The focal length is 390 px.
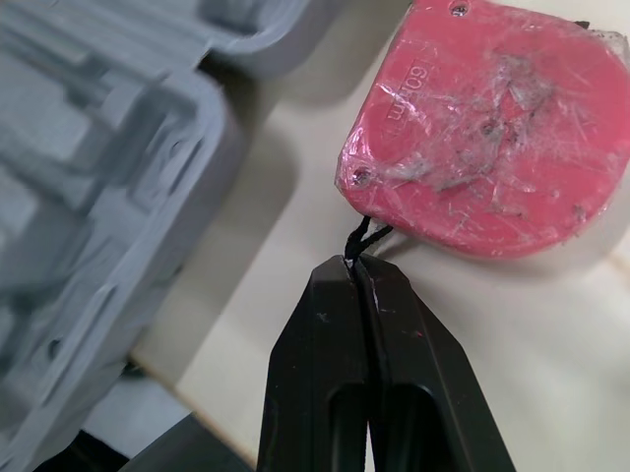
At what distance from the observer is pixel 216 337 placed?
111 millimetres

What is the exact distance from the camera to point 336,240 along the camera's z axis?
0.105m

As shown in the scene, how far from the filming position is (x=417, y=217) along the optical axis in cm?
8.5

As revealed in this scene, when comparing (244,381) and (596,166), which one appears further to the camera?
(244,381)

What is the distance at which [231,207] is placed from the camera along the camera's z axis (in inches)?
4.48

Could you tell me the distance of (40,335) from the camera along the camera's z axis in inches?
4.58

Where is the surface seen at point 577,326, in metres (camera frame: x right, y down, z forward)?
(0.061, 0.021, 0.090)

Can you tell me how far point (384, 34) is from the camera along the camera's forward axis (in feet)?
0.350

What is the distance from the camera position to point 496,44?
85mm

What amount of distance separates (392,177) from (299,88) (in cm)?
4.4

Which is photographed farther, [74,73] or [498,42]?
[74,73]

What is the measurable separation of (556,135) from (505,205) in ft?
0.059

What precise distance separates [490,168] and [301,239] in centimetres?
5.0

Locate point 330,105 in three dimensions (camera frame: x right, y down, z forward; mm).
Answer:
(3, -36, 108)

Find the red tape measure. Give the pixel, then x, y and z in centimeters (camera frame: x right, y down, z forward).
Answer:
(492,147), at (3.8, -1.9, 8.3)

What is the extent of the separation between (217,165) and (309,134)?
28 millimetres

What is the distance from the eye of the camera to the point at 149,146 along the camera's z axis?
117 millimetres
